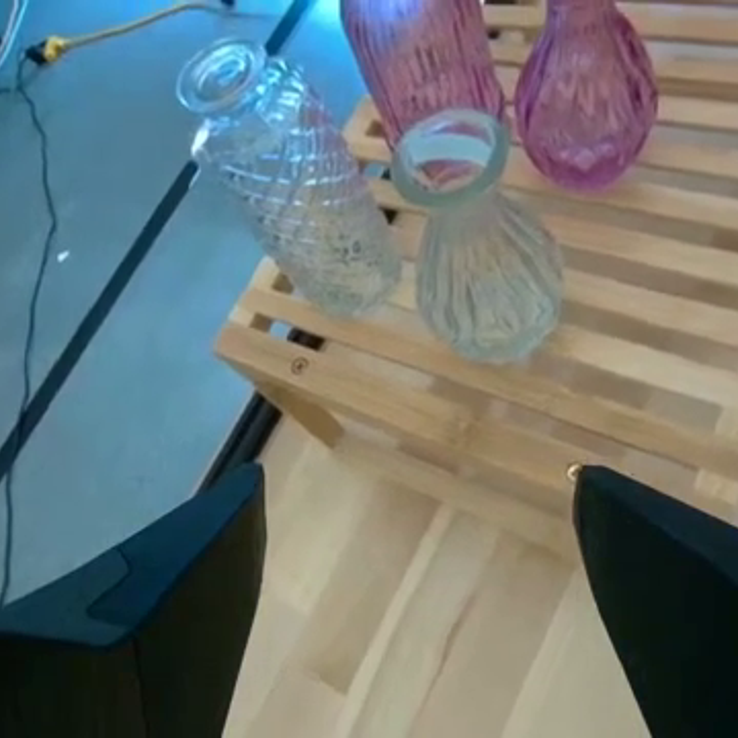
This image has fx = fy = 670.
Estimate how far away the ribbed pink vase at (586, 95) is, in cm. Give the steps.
Actual span ≈ 5.8 cm
Edges: (515, 95), (657, 95)
Apparent span = 657 - 515 = 142 px
Distance = focal length · actual span / apparent span = 670 · 5.8 / 142 = 27.4 cm
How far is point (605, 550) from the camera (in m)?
0.094
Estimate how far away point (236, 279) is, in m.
1.760
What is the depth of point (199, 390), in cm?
164.2
